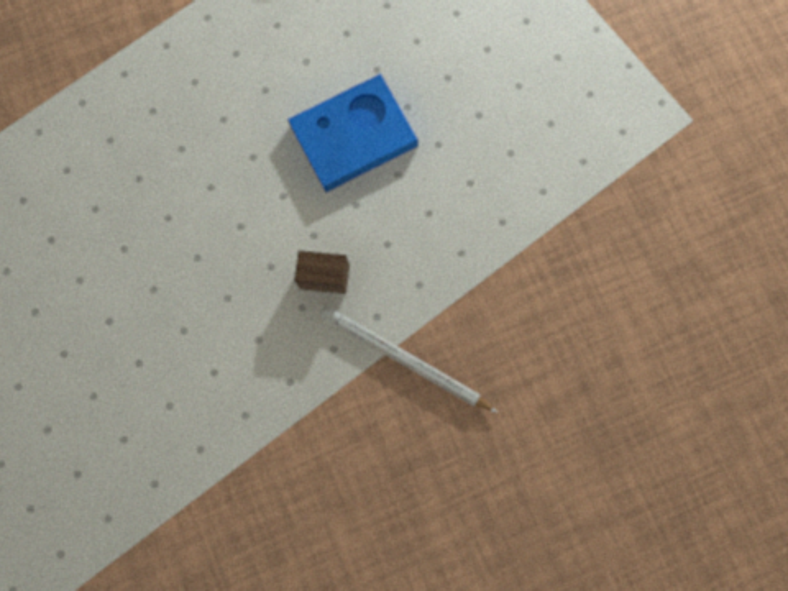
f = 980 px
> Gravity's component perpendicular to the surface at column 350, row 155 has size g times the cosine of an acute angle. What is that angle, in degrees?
0
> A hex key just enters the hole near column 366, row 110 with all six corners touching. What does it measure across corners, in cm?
2.7
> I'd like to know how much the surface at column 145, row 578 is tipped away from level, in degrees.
0
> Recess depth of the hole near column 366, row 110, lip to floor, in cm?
0.6
